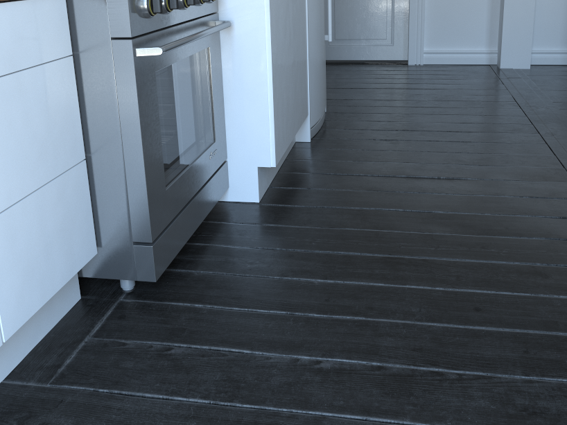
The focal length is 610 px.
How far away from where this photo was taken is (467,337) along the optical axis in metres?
1.50

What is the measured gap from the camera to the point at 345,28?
4.96 m

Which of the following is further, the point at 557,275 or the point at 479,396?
the point at 557,275

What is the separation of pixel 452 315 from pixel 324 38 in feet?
6.56

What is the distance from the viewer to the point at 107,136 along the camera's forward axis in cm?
154

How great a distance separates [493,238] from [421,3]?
10.7ft

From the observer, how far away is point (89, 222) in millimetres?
1607

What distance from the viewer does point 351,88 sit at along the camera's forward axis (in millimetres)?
4141

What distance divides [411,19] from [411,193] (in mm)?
2876

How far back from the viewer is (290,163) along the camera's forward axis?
2723 millimetres

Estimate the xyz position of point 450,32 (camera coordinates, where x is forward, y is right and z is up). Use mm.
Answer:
(4768, 1356, 1449)

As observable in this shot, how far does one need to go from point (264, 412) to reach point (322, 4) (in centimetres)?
231

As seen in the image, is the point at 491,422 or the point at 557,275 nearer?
the point at 491,422

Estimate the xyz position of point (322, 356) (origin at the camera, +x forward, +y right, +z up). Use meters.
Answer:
(1.46, 0.09, -0.33)

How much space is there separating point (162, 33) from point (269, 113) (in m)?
0.65

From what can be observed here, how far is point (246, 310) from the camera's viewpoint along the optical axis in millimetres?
1654

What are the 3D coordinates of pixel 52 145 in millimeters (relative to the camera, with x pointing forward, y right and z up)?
(1405, -531, 153)

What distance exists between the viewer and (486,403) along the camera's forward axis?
4.27 ft

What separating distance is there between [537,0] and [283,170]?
3111mm

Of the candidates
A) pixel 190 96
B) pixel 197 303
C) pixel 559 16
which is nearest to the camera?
pixel 197 303

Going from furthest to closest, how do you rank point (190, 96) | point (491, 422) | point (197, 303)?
1. point (190, 96)
2. point (197, 303)
3. point (491, 422)

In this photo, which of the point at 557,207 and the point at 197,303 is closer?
the point at 197,303

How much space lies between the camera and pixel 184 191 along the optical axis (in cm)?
184
